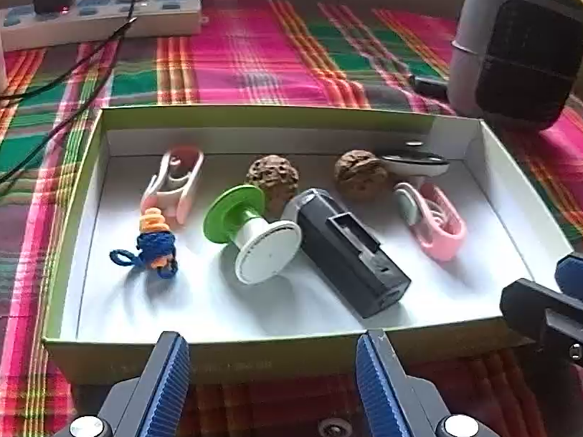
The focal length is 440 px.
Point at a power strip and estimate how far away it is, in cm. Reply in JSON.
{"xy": [170, 11], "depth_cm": 37.6}
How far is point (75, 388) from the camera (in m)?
0.15
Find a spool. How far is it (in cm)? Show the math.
Location: (234, 218)
Endpoints: (216, 200), (283, 267)
Span in the image = sqrt((283 - 216)^2 + (267 - 200)^2) = 95 px
Physical span ≈ 4.3 cm
Depth = focal length * physical span / span in the image = 440 * 4.3 / 95 = 19.9 cm
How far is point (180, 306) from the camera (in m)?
0.19
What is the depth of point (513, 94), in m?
0.31
